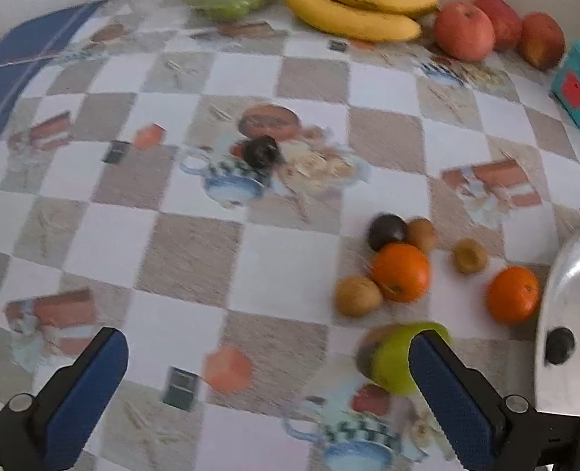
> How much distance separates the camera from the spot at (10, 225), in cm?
23.5 centimetres.
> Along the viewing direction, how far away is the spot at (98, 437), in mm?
171 millimetres.
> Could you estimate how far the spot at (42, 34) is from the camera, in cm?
38.2 centimetres.
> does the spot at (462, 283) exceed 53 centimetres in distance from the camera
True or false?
False.
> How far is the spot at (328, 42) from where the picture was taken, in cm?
32.1 centimetres.
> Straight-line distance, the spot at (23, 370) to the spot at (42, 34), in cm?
52.9 centimetres.
